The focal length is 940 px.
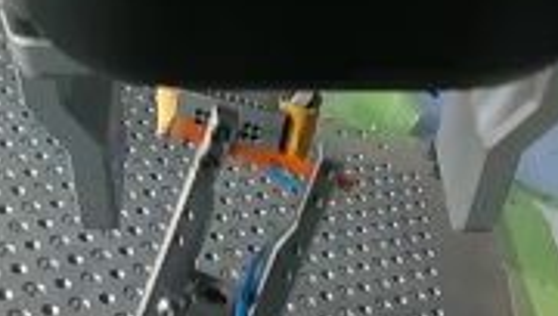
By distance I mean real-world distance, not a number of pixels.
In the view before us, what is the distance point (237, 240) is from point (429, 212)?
6.24 inches

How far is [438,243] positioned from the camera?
0.558 metres

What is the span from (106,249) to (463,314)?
19.0cm

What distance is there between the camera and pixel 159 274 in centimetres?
21.2

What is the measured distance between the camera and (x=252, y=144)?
20.0 cm

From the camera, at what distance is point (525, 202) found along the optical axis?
66.0 centimetres

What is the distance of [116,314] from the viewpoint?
397 mm

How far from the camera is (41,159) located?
0.485 meters

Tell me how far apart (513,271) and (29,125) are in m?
0.292

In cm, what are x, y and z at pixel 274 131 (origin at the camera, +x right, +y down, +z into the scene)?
(-0.1, -0.6, 19.9)

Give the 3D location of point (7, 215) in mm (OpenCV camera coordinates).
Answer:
(-126, 27, 431)

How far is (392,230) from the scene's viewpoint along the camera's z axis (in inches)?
21.71

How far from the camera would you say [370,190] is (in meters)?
0.590

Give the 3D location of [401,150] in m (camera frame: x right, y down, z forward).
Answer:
(0.085, -0.005, 0.666)

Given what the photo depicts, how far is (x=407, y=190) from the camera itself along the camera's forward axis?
23.96 inches

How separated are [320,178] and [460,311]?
1.054ft
